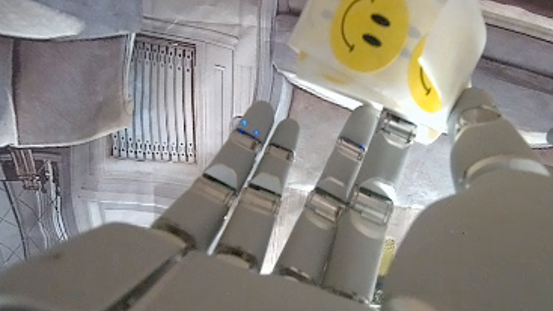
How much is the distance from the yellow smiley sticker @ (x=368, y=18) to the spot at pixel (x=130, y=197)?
Approx. 23.9 inches

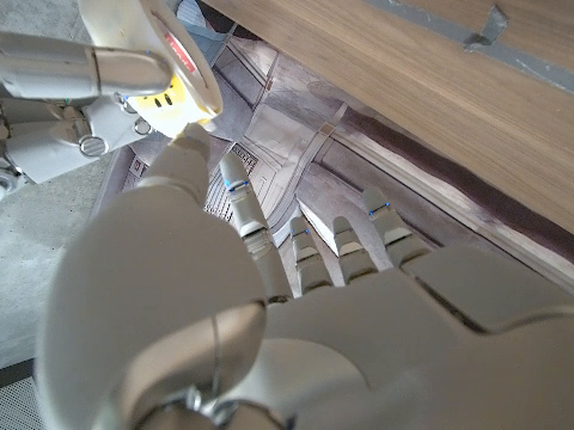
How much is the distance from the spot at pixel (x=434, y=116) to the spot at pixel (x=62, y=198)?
Approx. 42.4 inches

